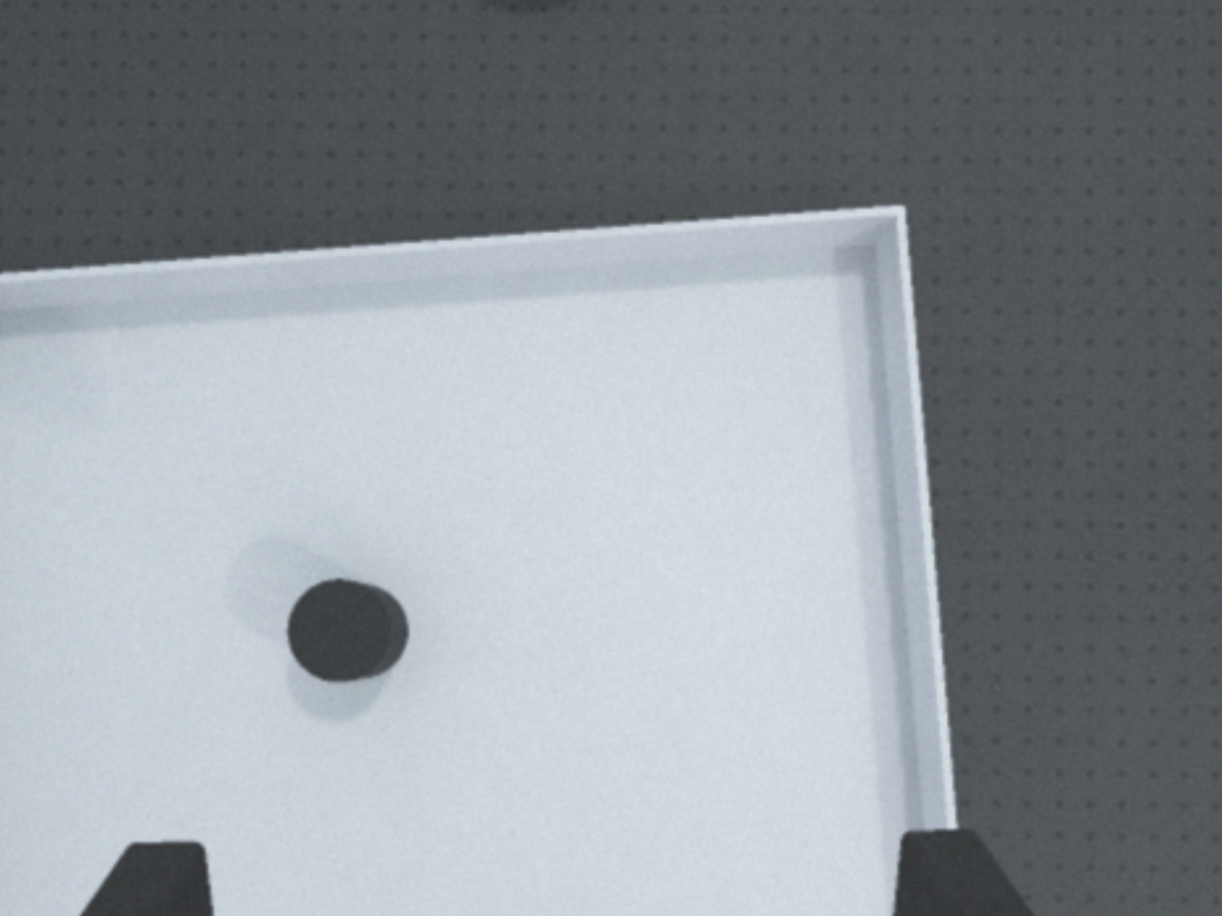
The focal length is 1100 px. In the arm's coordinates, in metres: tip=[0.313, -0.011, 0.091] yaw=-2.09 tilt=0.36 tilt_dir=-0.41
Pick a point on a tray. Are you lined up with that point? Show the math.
Tray: pixel (550, 719)
Where the gripper would land: (581, 745)
Offset right in the image ≈ -0.009 m
Offset up in the image ≈ 0.008 m
Image right, in the arm's axes = (cos(yaw), sin(yaw)) = (cos(-2.09), sin(-2.09)) = (-0.496, -0.868)
Image up, in the arm's axes = (-sin(yaw), cos(yaw)) = (0.868, -0.496)
Move = offset right × image right + offset up × image up = -0.009 × (-0.496, -0.868) + 0.008 × (0.868, -0.496) = (0.011, 0.004) m
Goal = tip + move = (0.313, -0.011) + (0.011, 0.004) = (0.324, -0.007) m
Distance to move = √(0.011² + 0.004²) = 0.012 m
Lined up (within 0.02 m)? 0.012 < 0.02, so yes
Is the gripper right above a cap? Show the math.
Cap: pixel (347, 632)
Where the gripper would land: (581, 745)
Offset right in the image ≈ -0.058 m
Offset up in the image ≈ 0.031 m
Image right, in the arm's axes = (cos(yaw), sin(yaw)) = (cos(-2.09), sin(-2.09)) = (-0.496, -0.868)
Image up, in the arm's axes = (-sin(yaw), cos(yaw)) = (0.868, -0.496)
Move = offset right × image right + offset up × image up = -0.058 × (-0.496, -0.868) + 0.031 × (0.868, -0.496) = (0.056, 0.035) m
Goal = tip + move = (0.313, -0.011) + (0.056, 0.035) = (0.369, 0.024) m
Distance to move = √(0.056² + 0.035²) = 0.066 m
Lined up (within 0.02 m)? 0.066 ≥ 0.02, so no
